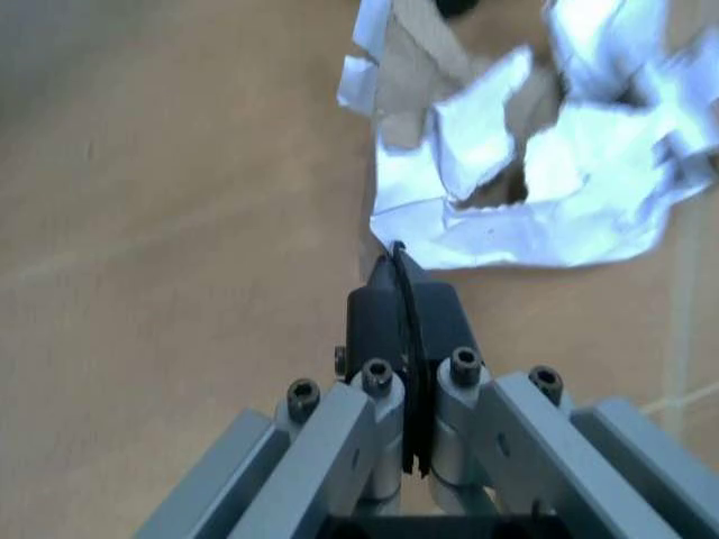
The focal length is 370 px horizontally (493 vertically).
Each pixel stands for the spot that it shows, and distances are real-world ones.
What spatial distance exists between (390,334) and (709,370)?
165mm

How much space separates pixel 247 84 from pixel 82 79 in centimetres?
11.0

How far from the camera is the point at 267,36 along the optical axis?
0.249 m

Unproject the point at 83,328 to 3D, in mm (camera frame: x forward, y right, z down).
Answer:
(175, -132, 20)

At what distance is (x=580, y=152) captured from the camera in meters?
0.168

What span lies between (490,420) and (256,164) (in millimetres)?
171

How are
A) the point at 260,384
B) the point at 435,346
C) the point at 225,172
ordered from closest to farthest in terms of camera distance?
the point at 435,346, the point at 260,384, the point at 225,172

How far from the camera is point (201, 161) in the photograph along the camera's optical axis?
21.0cm

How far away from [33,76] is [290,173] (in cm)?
18.6

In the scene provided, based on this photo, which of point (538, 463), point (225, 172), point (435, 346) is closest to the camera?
point (538, 463)

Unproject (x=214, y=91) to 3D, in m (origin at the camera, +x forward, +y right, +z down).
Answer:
(0.230, -0.090, -0.087)

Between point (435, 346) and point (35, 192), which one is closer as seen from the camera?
point (435, 346)

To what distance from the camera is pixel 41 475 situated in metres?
0.152

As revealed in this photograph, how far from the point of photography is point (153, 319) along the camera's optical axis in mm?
176

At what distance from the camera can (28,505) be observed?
148 millimetres

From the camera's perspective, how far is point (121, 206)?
0.200 metres

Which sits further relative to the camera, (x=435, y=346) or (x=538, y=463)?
(x=435, y=346)

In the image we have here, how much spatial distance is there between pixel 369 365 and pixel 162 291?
0.136 m

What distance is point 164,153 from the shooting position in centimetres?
21.3

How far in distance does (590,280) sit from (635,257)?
0.028 meters

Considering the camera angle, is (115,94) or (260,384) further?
(115,94)

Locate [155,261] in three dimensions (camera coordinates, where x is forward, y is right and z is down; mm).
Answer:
(187, -103, -5)

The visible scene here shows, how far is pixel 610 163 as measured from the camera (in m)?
0.170
